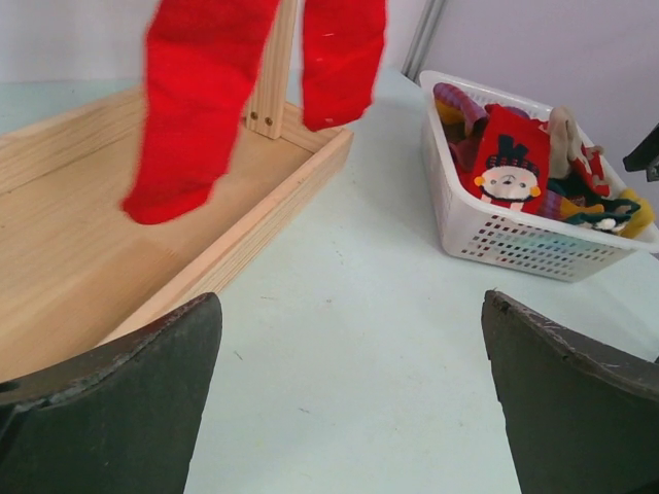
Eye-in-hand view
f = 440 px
> Is the red sock near (x=343, y=23) within a radius of 40 cm around the gripper fingertips? Return JSON.
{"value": true}
